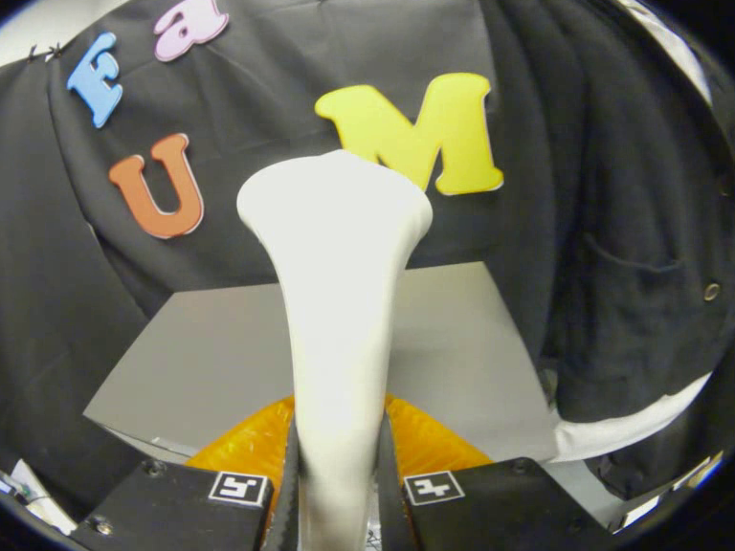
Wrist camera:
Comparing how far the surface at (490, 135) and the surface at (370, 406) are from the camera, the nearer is the surface at (370, 406).
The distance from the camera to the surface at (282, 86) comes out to 50.7 centimetres.
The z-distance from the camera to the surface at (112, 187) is 60.2 centimetres.
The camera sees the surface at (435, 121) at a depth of 52.9 centimetres.
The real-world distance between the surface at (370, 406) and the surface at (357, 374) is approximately 1.5 centimetres.
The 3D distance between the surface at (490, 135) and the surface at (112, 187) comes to 96.6 centimetres.
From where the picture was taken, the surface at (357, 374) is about 10.9 centimetres away.
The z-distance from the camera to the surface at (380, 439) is 9.8 centimetres.
